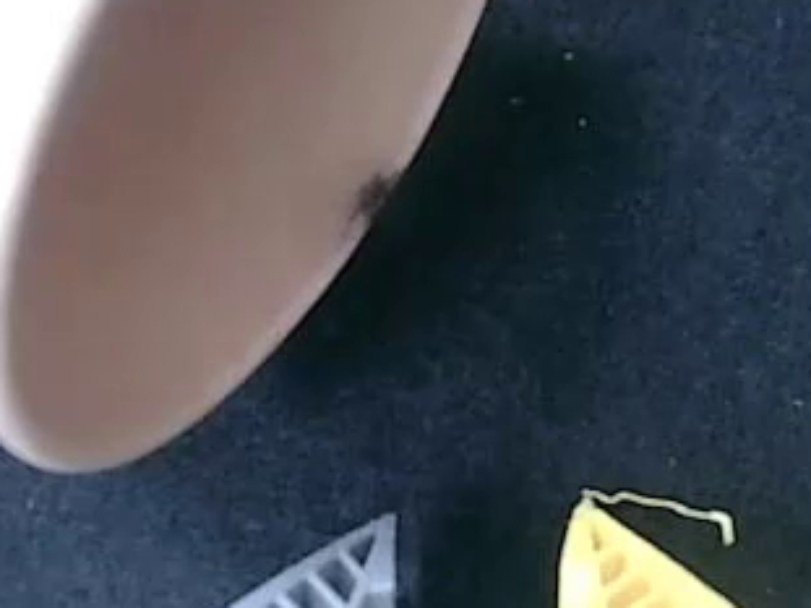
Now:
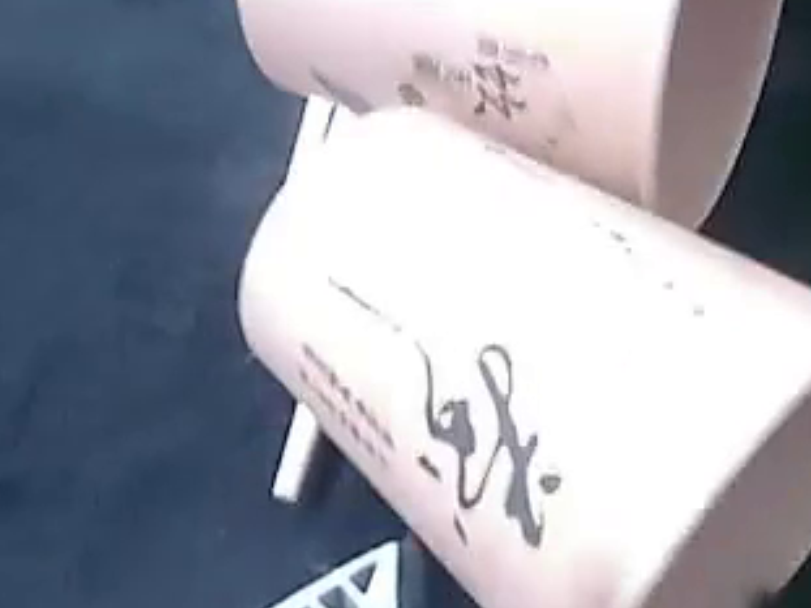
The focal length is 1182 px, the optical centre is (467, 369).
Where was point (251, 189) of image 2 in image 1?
out of view
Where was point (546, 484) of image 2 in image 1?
out of view
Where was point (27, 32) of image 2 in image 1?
out of view
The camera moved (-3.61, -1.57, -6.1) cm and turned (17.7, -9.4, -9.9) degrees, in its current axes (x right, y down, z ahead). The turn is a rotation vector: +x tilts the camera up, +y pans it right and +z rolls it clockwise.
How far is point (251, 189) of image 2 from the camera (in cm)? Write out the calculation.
In image 1: out of view, so can't triangulate
Depth by eye ≈ 26.2 cm
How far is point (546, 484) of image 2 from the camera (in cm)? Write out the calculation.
In image 1: out of view, so can't triangulate
Depth by eye ≈ 14.6 cm
